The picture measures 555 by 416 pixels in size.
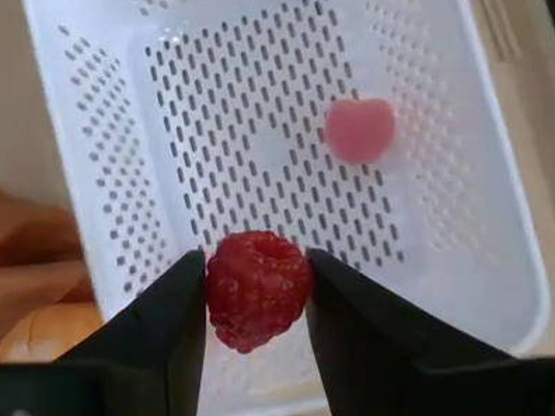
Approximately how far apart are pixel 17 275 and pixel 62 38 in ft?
0.37

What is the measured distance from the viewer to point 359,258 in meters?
0.24

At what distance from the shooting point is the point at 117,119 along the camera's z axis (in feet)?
0.70

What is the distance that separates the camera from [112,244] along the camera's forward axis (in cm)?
17.6

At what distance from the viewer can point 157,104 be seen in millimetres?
240

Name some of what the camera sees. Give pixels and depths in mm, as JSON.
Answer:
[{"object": "tub", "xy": [461, 149], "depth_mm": 181}]

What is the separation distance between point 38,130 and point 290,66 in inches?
5.76

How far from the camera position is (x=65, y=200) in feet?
0.80

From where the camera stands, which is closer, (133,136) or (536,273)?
(536,273)

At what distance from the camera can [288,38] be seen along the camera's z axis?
23.8 centimetres

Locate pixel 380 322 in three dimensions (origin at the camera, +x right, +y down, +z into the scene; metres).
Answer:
(0.015, 0.017, 0.072)

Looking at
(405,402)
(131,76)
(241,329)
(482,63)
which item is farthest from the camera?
(131,76)

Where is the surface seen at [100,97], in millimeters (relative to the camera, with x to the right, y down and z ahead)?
(-81, -51, 198)

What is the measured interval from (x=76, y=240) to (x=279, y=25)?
0.16 metres

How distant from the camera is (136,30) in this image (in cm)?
23.6

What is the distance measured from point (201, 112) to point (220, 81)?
2.0cm

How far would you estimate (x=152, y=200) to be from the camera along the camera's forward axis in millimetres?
232

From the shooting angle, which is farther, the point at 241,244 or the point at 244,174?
the point at 244,174
